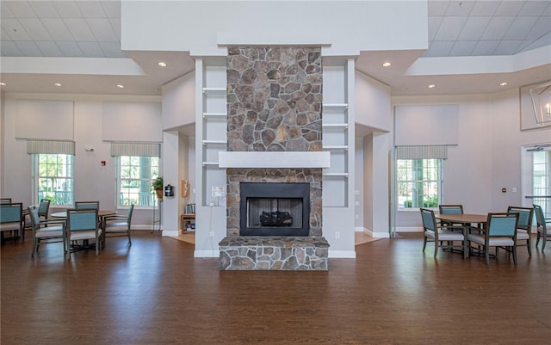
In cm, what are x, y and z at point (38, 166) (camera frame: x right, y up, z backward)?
(-717, 18, -815)

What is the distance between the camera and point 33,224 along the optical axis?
512cm

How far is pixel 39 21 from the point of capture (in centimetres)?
623

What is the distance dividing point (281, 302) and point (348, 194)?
105 inches

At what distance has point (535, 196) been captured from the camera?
7.21 m

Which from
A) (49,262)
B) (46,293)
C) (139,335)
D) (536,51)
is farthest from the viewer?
(536,51)

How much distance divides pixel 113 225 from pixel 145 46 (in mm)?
3886

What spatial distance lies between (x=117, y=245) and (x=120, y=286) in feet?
8.80

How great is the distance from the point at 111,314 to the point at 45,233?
11.6ft

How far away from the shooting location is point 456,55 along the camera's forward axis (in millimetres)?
6961

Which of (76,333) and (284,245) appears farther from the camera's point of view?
(284,245)

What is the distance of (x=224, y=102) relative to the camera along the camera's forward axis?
558 centimetres

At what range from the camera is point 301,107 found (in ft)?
16.8

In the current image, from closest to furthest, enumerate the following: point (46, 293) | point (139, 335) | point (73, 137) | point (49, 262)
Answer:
point (139, 335) → point (46, 293) → point (49, 262) → point (73, 137)

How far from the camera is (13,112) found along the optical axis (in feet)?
26.1

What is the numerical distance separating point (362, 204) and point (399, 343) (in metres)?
5.57

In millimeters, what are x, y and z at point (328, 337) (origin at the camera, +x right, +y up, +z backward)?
(499, -1558, -2539)

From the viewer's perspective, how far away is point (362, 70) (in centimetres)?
609

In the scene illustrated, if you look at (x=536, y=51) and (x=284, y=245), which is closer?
(x=284, y=245)

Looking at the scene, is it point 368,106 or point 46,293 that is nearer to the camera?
point 46,293

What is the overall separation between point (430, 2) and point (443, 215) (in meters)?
4.59

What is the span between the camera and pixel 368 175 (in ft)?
24.5

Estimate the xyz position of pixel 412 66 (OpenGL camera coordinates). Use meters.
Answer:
(3.26, 2.51, -6.39)
